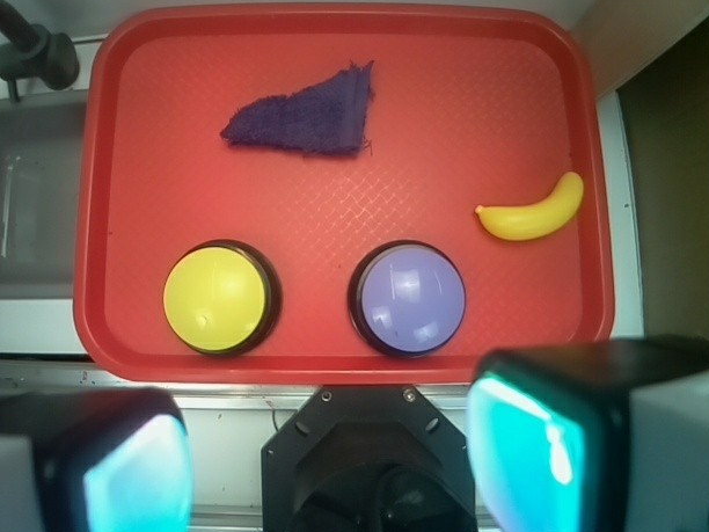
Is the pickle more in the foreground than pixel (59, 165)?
not in frame

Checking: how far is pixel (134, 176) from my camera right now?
approximately 28.8 cm

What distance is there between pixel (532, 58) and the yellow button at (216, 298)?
approximately 31.9 cm

